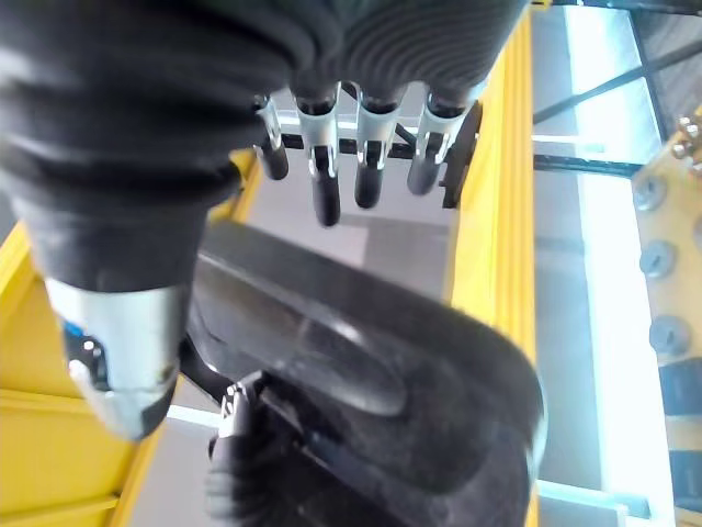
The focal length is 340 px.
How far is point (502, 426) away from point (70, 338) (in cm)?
13.8

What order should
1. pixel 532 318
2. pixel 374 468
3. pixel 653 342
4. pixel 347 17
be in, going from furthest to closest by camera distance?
pixel 653 342
pixel 532 318
pixel 374 468
pixel 347 17

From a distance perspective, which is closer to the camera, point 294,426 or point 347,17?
point 347,17

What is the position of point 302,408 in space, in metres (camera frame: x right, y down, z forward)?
(-0.011, 0.044, 0.118)

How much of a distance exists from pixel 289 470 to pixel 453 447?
0.066 m

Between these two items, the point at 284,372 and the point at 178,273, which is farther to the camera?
the point at 284,372

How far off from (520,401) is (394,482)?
6.2cm

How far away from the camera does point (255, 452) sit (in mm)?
147

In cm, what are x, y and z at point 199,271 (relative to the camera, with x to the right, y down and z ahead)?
(-6.6, -0.4, 16.8)

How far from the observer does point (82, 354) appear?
63 millimetres

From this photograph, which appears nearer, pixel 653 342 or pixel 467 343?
pixel 467 343

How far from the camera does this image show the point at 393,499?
0.115 metres

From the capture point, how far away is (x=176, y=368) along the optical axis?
0.078 m

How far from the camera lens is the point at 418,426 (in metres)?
0.140

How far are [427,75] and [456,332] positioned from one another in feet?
0.309

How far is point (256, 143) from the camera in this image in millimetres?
64

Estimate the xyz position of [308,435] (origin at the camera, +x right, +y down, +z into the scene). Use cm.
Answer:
(-0.9, 5.5, 12.2)

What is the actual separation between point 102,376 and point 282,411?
0.071 m

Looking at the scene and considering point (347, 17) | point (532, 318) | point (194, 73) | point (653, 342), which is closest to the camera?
point (194, 73)

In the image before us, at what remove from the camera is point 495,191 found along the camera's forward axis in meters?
0.460

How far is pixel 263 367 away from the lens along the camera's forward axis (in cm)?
12.6

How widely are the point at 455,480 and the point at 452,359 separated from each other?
1.89 inches

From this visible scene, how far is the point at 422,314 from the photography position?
145 mm
